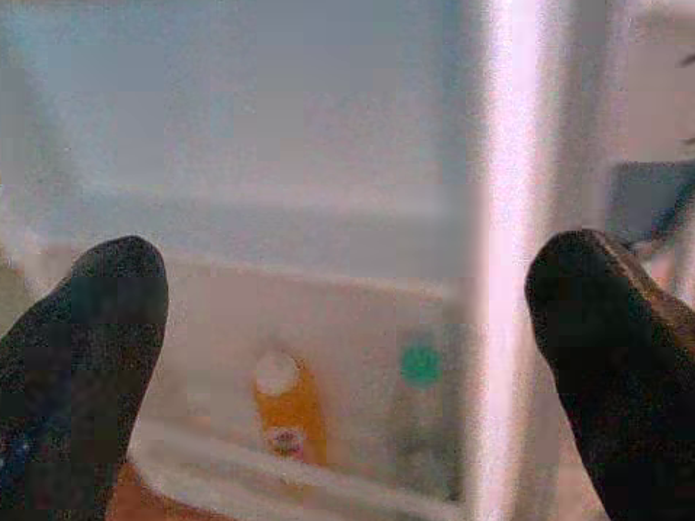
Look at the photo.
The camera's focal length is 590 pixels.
the spot at pixel (79, 183) camera depth - 403 mm
the spot at pixel (673, 208) rearward offset from the spot at pixel (48, 505) - 438 mm
the spot at pixel (48, 505) to the spot at pixel (79, 183) dist - 387 mm
sensor-to-spot at pixel (438, 372) distance - 398 mm
the spot at pixel (44, 109) to the spot at pixel (438, 372) dist - 312 mm
the spot at pixel (575, 103) depth (from camera) - 296 mm
the spot at pixel (44, 109) camera depth - 366 mm
depth to the spot at pixel (131, 71) - 327 mm
